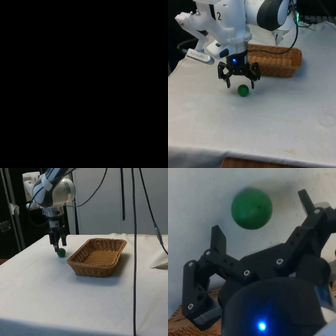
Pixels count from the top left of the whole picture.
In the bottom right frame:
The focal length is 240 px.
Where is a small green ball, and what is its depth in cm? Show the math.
Location: (251, 208)
Opposite edges: (252, 187), (252, 229)
Size in pixels = 229 - 187 = 42 px
Physical size ~ 4.3 cm
Depth = focal length * physical size / size in pixels = 240 * 4.3 / 42 = 24.6 cm
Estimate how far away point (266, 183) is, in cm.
25.9
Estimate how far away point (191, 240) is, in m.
0.321
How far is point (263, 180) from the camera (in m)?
0.256
